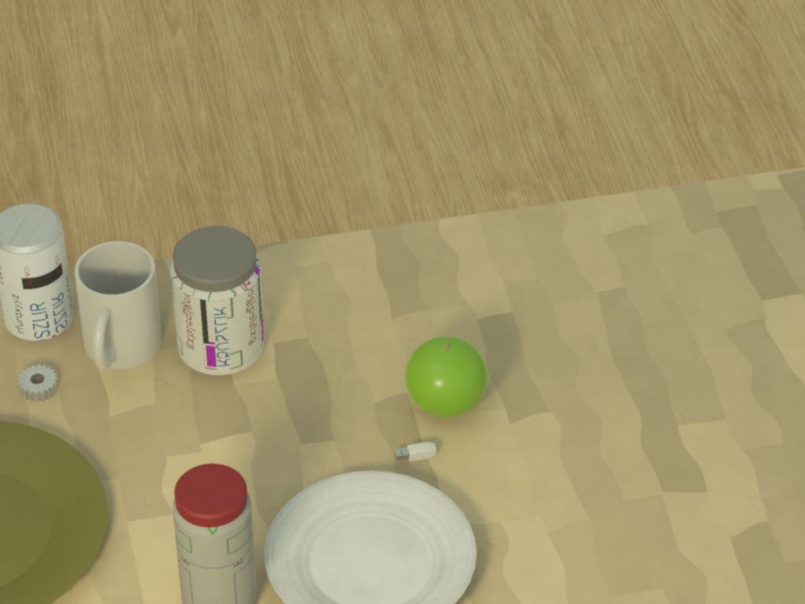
(1) Depth reading at the mug at 119,304? Measure in meters.
Solution: 2.13
(2) Measure the mug at 119,304 to the plug at 416,451, straight line. Measure in meters.
Solution: 0.30
(3) Tell me the distance from the viewpoint to the jar at 214,536. Measure in meters.
Solution: 1.89
(4) please estimate depth for the plate at 370,543
Measure in meters.
Solution: 2.04
(5) In this photo, does the spot at 288,561 lie less than 1 m from the point the shot was taken from? Yes or no?
Solution: No
(6) Estimate the distance between the camera and the plug at 416,451. Measure in meters.
Solution: 2.10
(7) Assess if the spot at 475,177 is at a larger distance from the camera than the spot at 721,508. Yes or no?
Solution: Yes
(8) If you measured straight from the jar at 214,536 to the spot at 152,569 with a ruler, what would you get? Measure in meters.
Solution: 0.15
